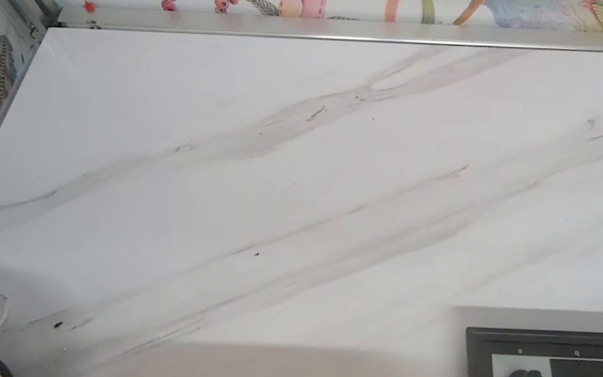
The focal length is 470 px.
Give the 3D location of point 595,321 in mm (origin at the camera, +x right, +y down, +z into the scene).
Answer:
(204, 86, 298)

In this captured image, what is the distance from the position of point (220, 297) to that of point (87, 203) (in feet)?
0.443

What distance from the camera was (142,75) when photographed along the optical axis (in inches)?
17.69

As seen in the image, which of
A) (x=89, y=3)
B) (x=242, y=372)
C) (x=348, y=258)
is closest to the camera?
(x=242, y=372)

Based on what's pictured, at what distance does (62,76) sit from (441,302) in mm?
382

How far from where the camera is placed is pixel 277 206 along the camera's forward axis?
14.59 inches

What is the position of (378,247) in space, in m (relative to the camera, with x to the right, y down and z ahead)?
(0.059, 0.041, 0.344)

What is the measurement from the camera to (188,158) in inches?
15.82

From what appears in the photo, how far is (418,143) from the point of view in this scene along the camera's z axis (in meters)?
0.382

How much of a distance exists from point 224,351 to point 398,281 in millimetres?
127

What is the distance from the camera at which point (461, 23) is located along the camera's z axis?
46.6 cm

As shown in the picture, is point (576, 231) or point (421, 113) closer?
point (576, 231)

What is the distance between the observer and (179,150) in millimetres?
407

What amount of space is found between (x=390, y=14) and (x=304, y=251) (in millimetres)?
260

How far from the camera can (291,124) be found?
0.406 metres

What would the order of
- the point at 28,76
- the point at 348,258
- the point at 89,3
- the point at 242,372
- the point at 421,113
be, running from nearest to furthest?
the point at 242,372, the point at 348,258, the point at 421,113, the point at 28,76, the point at 89,3

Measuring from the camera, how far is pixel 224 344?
32.7cm

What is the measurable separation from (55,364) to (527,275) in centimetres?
33.0

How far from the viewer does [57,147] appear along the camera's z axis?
1.383 feet

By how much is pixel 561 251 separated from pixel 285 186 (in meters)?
0.216

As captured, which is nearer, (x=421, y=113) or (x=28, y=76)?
(x=421, y=113)

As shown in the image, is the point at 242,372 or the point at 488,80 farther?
the point at 488,80

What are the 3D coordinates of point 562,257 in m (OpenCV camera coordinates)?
(0.194, 0.048, 0.322)
